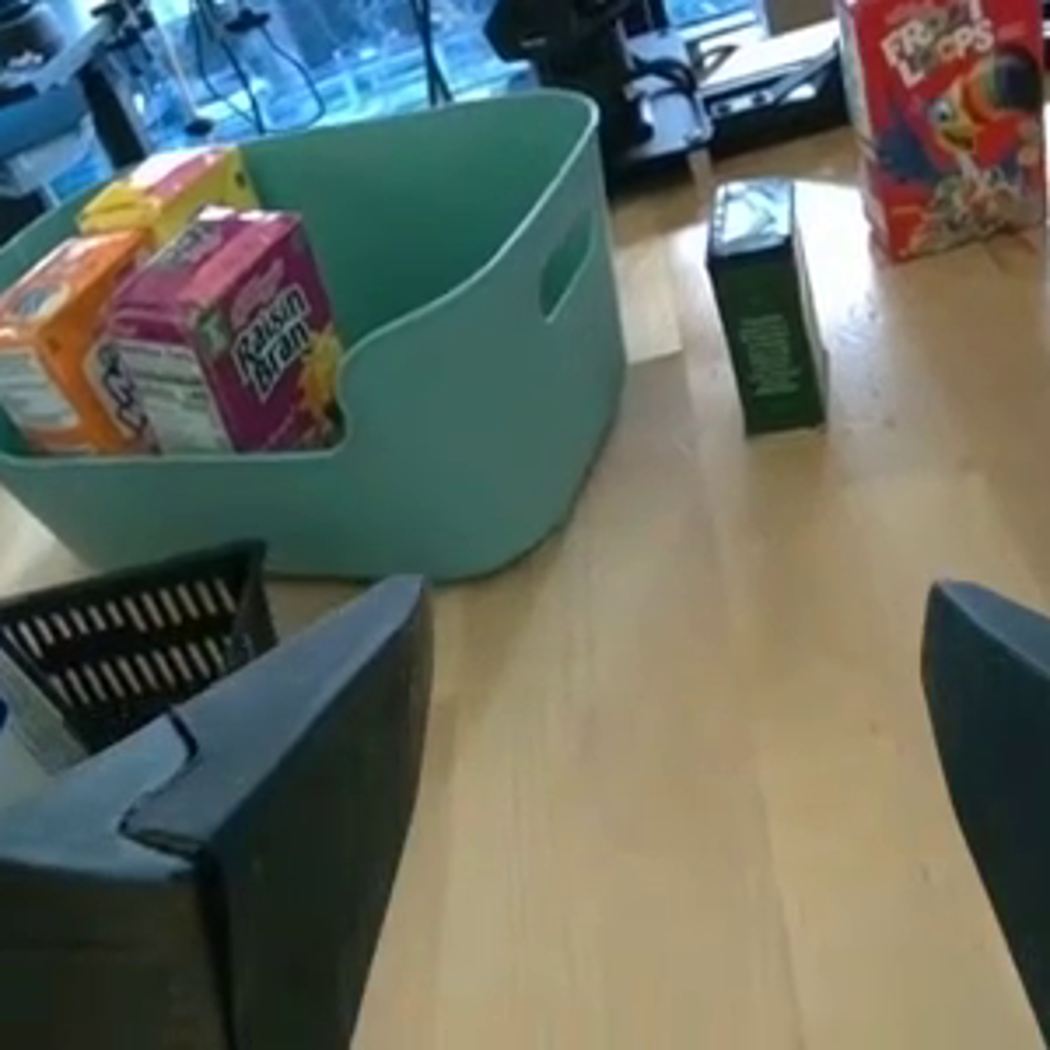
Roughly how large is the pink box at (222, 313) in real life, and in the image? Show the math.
Actual span ~ 9.5 cm
Edge pixels: (222, 208), (222, 453)
Apparent span = 453 - 208 = 245 px
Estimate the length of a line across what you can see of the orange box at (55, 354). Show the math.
Actual span ~ 8.2 cm
Edge pixels: (54, 453), (58, 246)
Apparent span = sqrt((58 - 54)**2 + (453 - 246)**2) = 207 px
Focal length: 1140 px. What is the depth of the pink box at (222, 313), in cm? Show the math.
Depth = focal length * actual span / apparent span = 1140 * 9.5 / 245 = 44.2 cm
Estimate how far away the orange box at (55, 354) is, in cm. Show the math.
Depth = focal length * actual span / apparent span = 1140 * 8.2 / 207 = 45.2 cm
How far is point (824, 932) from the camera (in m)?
0.28
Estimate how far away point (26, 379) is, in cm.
42.1
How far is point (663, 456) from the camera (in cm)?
44.7
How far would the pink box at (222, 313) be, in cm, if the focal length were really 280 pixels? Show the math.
Depth = focal length * actual span / apparent span = 280 * 9.5 / 245 = 10.9 cm
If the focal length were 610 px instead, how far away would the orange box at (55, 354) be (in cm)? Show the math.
Depth = focal length * actual span / apparent span = 610 * 8.2 / 207 = 24.2 cm
